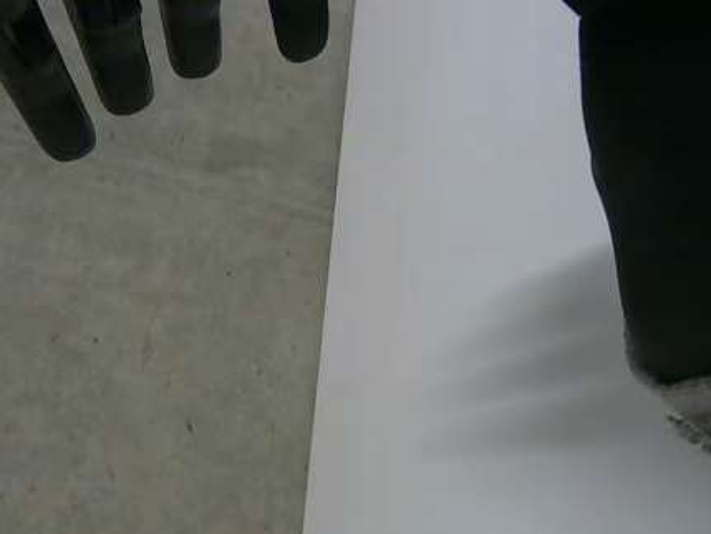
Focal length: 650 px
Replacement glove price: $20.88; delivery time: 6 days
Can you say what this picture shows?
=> Black robot-like fingers reach in from the top left over a speckled grey floor and a plain white surface, with another dark shape at the right edge.
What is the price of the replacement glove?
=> $20.88
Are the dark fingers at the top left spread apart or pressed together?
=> They are spread apart, with gaps between them.
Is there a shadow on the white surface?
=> Yes, a soft grey one.
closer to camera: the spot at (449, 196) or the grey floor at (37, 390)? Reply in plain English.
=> That would be the spot at (449, 196).
